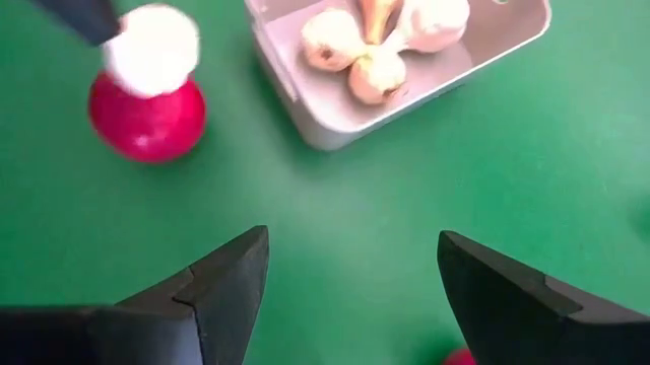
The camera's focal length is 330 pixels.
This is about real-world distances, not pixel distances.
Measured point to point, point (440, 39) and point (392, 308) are 22.2 centimetres apart.
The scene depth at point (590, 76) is 33.7 centimetres.
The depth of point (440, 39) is 26.7 centimetres.
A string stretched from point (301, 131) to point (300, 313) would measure 14.2 centimetres.
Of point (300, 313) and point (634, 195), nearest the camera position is point (300, 313).
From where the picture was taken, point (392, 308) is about 26.4 centimetres away.
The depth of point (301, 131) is 26.3 centimetres.
